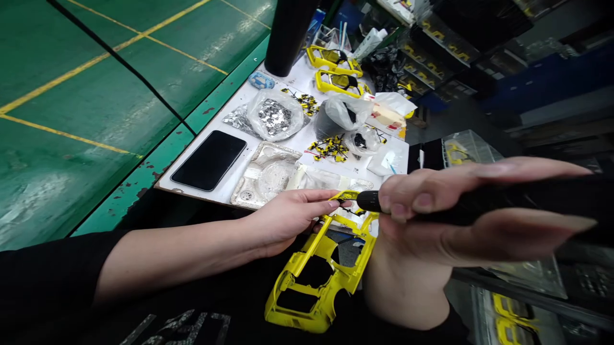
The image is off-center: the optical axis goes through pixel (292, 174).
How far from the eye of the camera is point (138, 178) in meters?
0.267

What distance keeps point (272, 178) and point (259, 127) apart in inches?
6.40

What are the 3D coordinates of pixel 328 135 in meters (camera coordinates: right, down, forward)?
(0.099, -0.142, 0.413)

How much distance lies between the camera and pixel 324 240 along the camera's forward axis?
260 millimetres

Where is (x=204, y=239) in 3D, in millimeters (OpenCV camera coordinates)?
(-95, 93, 164)

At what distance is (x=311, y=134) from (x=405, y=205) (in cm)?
35.0

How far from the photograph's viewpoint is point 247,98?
375 mm

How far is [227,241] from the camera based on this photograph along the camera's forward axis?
0.164 metres

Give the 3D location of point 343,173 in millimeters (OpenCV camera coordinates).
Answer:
(140, -3, 412)

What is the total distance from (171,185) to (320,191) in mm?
266

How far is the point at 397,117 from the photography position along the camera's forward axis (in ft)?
1.599

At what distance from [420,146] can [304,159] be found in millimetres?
764

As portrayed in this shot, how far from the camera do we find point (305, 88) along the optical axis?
0.484 m

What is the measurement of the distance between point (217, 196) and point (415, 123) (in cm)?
265.8

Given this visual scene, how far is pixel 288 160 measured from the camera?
0.317 m

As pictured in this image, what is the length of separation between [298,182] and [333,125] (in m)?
0.223

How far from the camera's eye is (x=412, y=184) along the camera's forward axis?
0.118 m

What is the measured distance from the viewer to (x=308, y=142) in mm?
407
